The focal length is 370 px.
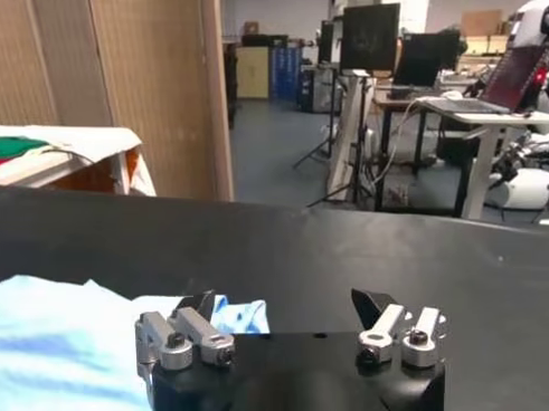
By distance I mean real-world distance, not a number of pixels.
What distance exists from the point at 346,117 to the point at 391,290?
88.53 inches

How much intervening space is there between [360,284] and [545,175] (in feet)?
8.827

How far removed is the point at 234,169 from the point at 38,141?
2507mm

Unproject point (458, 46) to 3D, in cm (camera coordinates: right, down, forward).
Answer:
(178.4, -153.9, 359.3)

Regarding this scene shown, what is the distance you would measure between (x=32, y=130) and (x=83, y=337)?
97.4 cm

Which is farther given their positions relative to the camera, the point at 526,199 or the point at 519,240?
the point at 526,199

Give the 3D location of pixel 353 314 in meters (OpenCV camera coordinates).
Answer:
(0.080, 0.110, 0.372)

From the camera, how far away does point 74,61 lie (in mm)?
1825

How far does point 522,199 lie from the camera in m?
2.481

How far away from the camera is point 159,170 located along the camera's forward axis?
199.3cm

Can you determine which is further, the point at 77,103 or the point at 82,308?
the point at 77,103

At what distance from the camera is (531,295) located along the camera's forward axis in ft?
1.306

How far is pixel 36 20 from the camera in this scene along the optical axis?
6.243ft

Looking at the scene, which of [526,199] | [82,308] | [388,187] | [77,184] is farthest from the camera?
[388,187]

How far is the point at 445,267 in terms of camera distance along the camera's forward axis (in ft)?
1.468

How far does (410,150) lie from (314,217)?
346.2 cm

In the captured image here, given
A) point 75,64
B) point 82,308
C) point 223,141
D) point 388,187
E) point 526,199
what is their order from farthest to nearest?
point 388,187, point 526,199, point 75,64, point 223,141, point 82,308

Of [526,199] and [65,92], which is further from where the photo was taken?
[526,199]

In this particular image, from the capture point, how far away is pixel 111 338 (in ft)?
1.071

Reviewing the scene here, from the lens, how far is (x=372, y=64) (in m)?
1.992

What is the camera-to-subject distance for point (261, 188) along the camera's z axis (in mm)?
3006

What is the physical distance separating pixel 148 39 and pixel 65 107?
69.1 centimetres

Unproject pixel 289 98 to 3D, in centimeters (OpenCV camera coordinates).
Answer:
(26.5, -196.7, 682.9)
